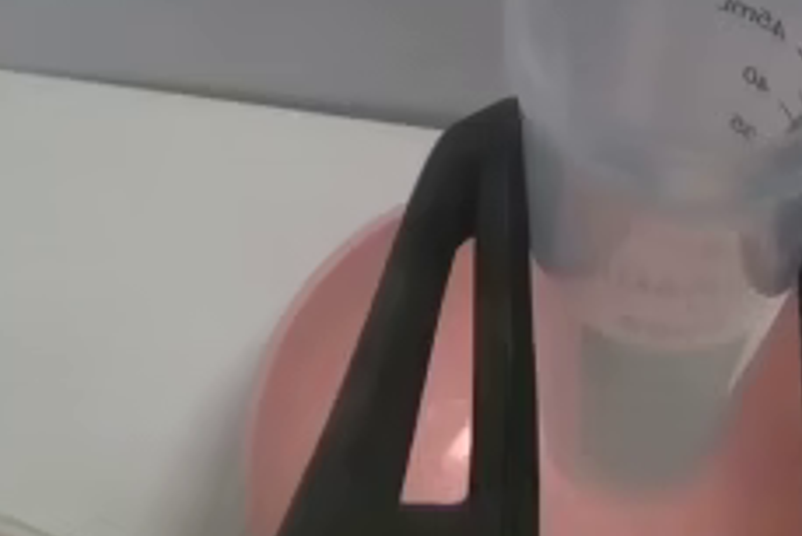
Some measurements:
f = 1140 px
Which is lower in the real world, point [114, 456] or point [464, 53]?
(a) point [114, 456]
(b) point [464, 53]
(a)
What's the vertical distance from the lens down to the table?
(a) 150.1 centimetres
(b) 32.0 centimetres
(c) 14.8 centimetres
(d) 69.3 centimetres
(b)
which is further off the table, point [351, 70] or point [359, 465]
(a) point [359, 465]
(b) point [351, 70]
(a)
